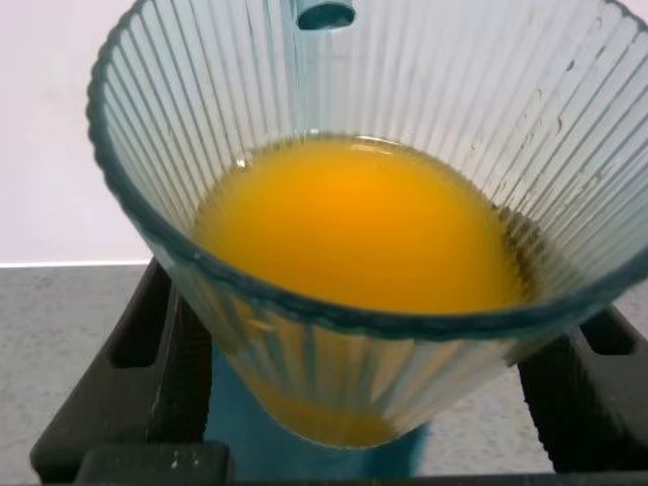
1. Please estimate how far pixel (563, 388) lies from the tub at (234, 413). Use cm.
32.1 cm
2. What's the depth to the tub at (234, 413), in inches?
14.1 in
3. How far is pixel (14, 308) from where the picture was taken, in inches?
17.3 in
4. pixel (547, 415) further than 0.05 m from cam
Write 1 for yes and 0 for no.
1
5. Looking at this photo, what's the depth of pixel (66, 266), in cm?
47.0 cm
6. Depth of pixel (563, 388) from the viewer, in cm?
8.3 cm
